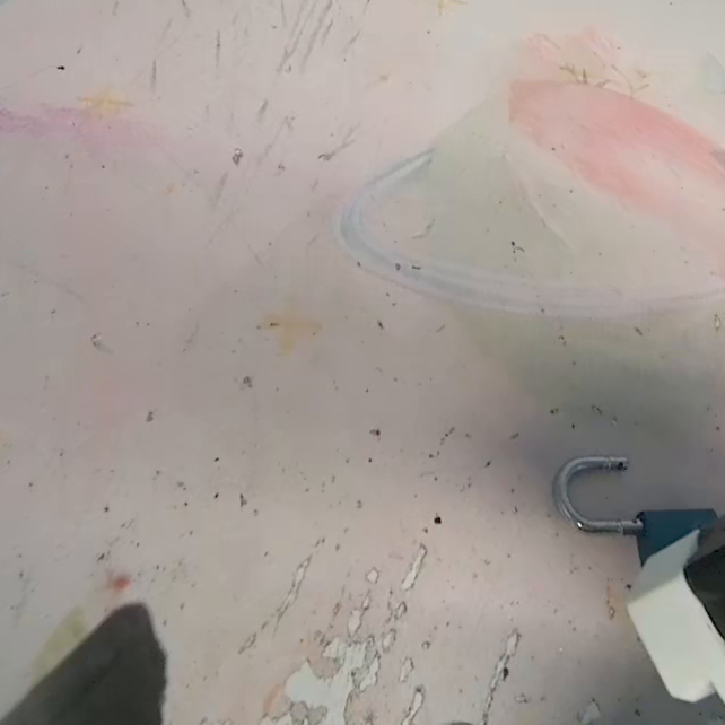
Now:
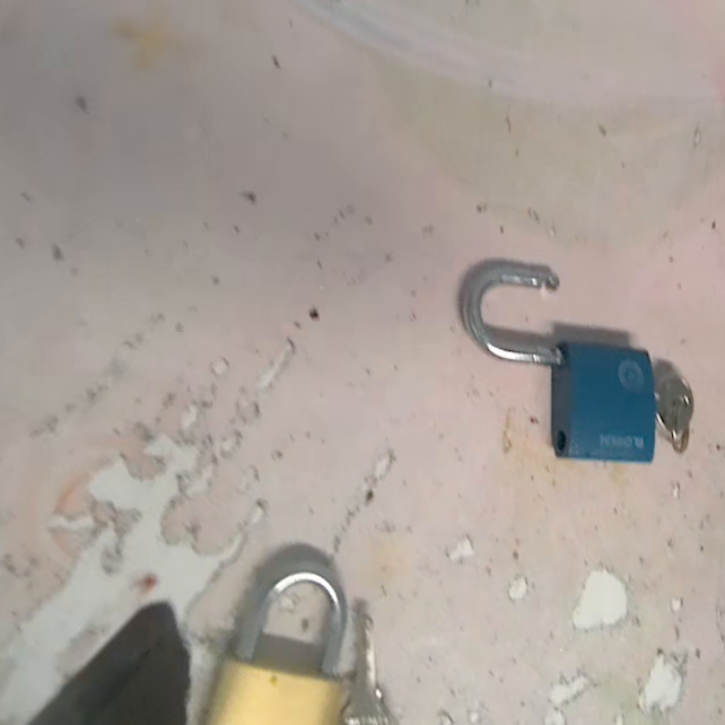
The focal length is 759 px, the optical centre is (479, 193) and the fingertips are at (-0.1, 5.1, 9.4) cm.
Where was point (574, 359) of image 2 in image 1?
[653, 526]
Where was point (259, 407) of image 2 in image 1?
[406, 605]
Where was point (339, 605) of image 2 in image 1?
out of view
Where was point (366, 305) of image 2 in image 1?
[477, 506]
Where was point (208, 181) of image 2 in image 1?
[343, 425]
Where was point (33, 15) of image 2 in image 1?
[207, 323]
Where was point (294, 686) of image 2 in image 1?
out of view
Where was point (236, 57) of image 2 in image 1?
[351, 326]
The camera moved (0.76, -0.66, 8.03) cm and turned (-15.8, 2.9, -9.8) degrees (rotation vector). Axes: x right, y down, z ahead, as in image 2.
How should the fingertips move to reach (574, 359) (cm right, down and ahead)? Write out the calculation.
Same point in image 1: (653, 526)
Lens distortion: small, but non-square pixels can throw off triangulation
Depth by eye: about 26.4 cm
Right of the camera: about 3.3 cm
Down from the camera: about 5.4 cm
Offset = (right, down, depth) - fingertips = (3.3, 5.4, 26.4) - (-0.1, 5.1, 9.4) = (3.4, 0.3, 17.0) cm
Between the fingers? no
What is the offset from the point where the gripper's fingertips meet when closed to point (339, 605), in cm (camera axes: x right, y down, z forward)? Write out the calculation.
Same point in image 1: out of view, so can't triangulate
Depth by eye: about 22.3 cm
Right of the camera: about -4.1 cm
Down from the camera: about 11.2 cm
Offset = (right, down, depth) - fingertips = (-4.1, 11.2, 22.3) - (-0.1, 5.1, 9.4) = (-4.0, 6.1, 12.9) cm
Between the fingers? no
